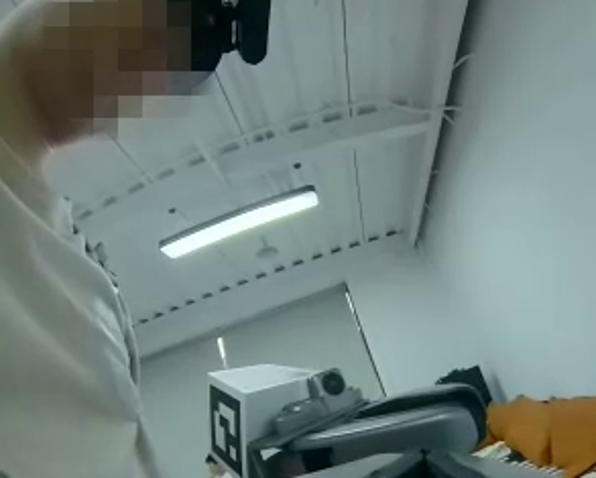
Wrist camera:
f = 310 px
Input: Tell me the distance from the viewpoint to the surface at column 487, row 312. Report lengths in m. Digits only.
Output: 2.102
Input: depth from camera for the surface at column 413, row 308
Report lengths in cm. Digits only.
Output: 315.0
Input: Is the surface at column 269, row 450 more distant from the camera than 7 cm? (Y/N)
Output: Y
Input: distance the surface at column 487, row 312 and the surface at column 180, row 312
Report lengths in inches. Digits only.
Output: 137.6
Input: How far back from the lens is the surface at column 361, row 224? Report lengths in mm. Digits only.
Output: 3368
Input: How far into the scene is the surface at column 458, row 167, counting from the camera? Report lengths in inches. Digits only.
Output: 81.8
